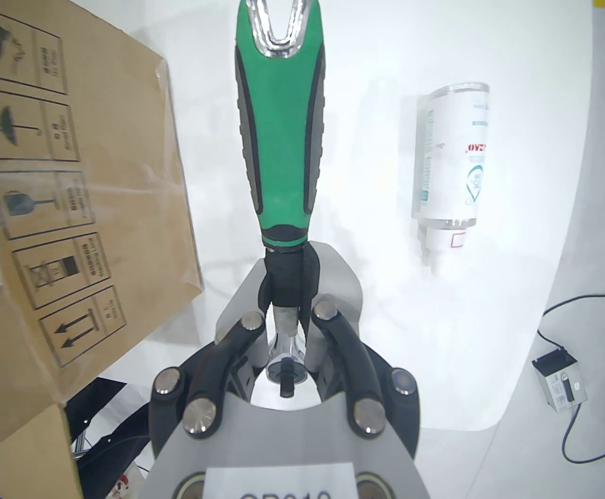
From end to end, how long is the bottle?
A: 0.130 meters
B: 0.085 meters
A
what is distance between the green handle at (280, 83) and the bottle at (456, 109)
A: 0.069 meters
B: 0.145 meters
B
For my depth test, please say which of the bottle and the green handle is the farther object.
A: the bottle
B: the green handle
A
